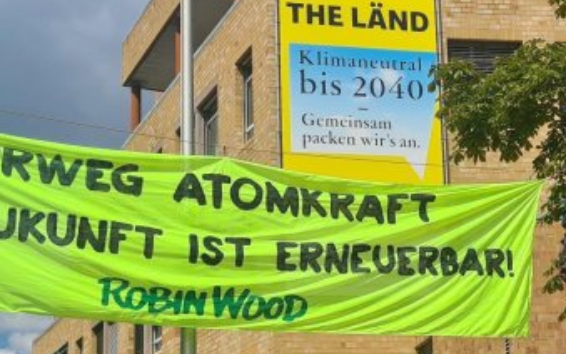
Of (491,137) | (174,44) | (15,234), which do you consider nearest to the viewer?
(15,234)

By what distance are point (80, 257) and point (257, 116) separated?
58.1 feet

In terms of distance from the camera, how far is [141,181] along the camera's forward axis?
9095mm

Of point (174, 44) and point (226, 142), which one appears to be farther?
point (174, 44)

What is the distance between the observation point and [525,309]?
10.0 m

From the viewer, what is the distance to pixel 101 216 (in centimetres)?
891

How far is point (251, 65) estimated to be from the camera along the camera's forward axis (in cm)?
2787

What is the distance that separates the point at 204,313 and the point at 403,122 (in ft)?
56.0

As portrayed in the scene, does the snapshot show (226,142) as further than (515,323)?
Yes

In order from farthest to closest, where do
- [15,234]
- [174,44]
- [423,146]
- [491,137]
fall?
1. [174,44]
2. [423,146]
3. [491,137]
4. [15,234]

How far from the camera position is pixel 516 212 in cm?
1030

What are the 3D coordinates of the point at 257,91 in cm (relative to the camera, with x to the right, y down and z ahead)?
(-54, -188, 2648)

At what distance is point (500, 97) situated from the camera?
541 inches

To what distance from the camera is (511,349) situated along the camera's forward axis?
18.7 meters

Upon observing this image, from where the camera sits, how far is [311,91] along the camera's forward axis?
25757 millimetres

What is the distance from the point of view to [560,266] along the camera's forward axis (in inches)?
531

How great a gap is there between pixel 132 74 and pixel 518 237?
3085cm

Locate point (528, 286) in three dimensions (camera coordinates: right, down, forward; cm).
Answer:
(212, 94, 1011)

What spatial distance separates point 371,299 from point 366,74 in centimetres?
1673

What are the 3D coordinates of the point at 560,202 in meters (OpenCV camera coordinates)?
(3.17, 0.29, 13.42)

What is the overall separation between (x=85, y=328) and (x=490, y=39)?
823 inches

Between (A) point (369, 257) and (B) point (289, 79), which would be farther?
(B) point (289, 79)

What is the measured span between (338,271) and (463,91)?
222 inches
